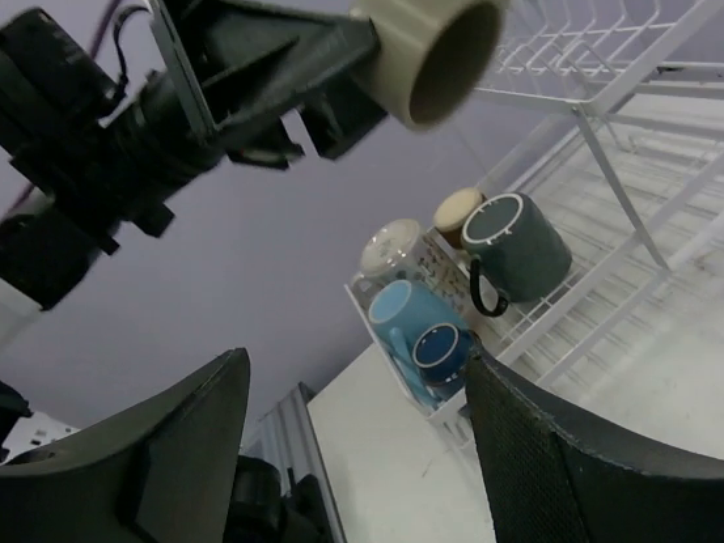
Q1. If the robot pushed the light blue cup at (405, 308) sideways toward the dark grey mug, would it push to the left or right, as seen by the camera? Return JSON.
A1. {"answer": "right"}

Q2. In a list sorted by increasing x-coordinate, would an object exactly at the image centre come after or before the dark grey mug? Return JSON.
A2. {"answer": "before"}

